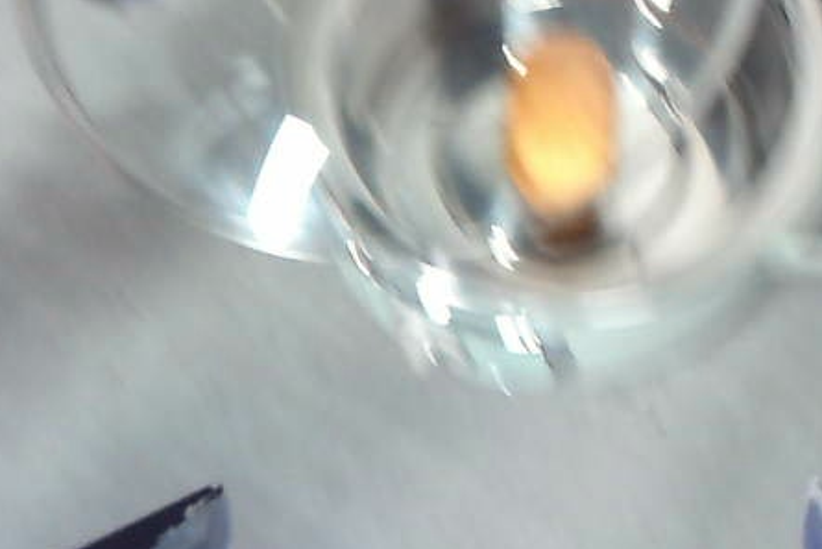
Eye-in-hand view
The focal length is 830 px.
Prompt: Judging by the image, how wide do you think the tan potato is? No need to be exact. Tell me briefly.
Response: The breadth of the tan potato is about 53 mm.

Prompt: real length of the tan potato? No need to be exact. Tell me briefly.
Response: The estimated length of the tan potato is 92 mm.

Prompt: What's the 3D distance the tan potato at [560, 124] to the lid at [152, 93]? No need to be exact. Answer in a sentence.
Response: As the crow flies, the tan potato to the lid is 270 mm.

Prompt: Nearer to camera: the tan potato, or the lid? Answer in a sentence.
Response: In the comparison between the tan potato and the lid, the closer to the camera is the tan potato.

